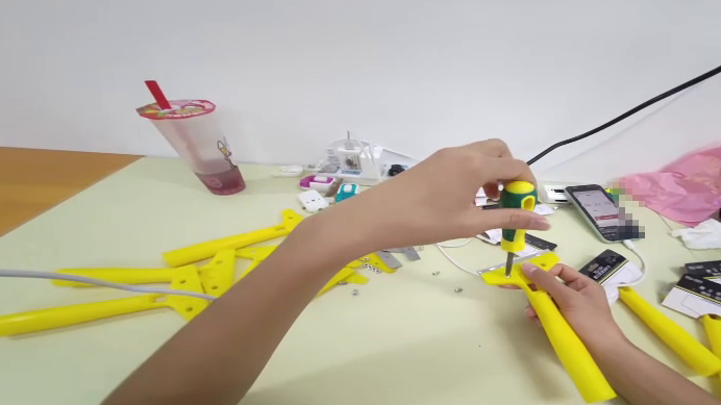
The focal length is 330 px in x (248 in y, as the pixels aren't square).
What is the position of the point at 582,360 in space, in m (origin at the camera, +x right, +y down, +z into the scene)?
(0.197, 0.188, 0.238)

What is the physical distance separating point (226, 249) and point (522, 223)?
396mm

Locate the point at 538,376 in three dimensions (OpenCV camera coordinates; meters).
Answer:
(0.179, 0.237, 0.280)

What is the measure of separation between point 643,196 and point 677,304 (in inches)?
11.85

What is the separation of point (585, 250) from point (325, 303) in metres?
0.388

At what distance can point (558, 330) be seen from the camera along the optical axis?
0.264 m

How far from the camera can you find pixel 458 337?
1.095 ft

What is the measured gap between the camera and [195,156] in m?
0.597

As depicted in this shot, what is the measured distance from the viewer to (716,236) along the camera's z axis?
39.6 cm

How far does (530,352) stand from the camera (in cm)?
30.4

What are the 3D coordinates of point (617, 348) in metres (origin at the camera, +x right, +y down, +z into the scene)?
(0.232, 0.176, 0.236)

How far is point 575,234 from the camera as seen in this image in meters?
0.465

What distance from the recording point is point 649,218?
47.4cm

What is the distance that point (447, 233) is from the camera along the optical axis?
210 millimetres

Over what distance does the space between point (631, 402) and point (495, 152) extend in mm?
326

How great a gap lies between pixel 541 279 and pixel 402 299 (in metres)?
0.172

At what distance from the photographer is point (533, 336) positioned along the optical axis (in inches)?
12.62
